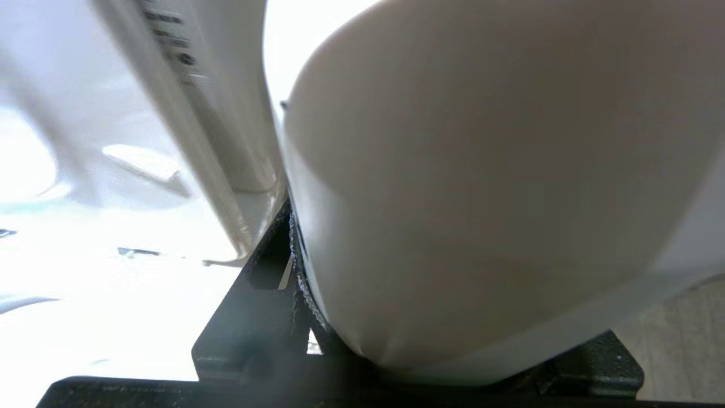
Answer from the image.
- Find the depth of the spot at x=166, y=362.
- Estimated at 35.6 centimetres.
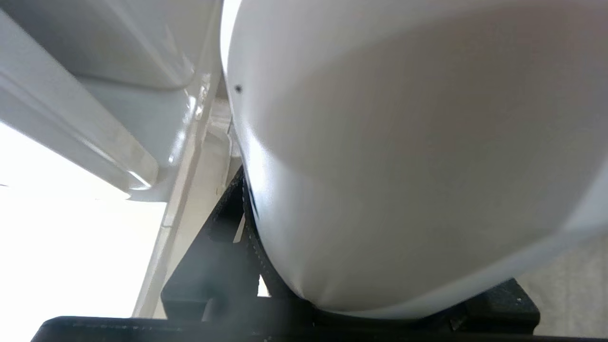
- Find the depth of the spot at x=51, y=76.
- Estimated at 11.9 centimetres.
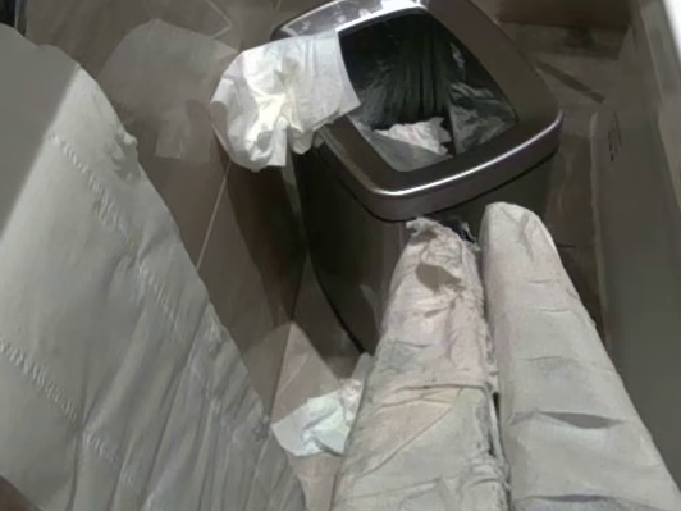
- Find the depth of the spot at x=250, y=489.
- Estimated at 38.9 centimetres.
